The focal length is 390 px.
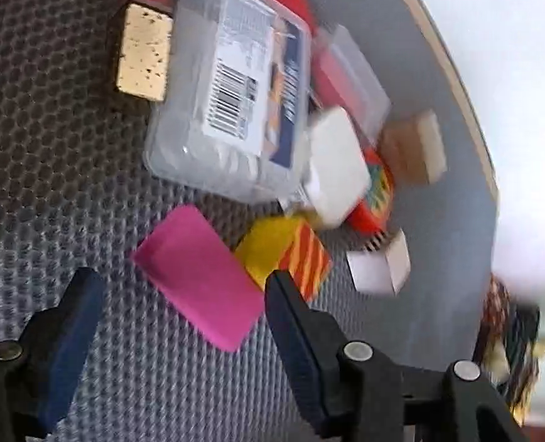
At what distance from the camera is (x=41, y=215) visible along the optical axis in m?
0.124

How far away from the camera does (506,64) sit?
0.452m

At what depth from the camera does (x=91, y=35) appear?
0.133 meters

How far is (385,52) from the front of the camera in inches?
12.43

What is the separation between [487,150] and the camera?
2.059 ft

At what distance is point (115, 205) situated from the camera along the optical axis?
14.5 centimetres

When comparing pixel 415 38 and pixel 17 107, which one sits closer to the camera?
pixel 17 107

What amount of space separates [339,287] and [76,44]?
0.697 ft

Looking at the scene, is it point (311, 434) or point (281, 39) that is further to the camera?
point (311, 434)

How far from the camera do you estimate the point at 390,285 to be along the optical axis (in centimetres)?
25.3

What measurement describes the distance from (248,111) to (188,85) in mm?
28

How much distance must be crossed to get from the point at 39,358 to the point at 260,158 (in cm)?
11.8

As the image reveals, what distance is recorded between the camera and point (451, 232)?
1.407 ft

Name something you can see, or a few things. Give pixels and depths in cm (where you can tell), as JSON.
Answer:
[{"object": "clear plastic box", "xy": [233, 85]}, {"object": "gold-and-maroon bar", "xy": [144, 22], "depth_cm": 13.1}, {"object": "yellow striped block", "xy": [284, 251], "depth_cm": 18.1}, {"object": "pink block", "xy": [202, 285], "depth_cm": 16.1}]

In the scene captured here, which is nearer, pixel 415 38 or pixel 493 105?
pixel 415 38

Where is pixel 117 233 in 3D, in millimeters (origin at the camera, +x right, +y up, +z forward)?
(-62, -6, 147)

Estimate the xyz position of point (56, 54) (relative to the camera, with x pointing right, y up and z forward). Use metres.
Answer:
(-0.083, 0.065, 0.123)
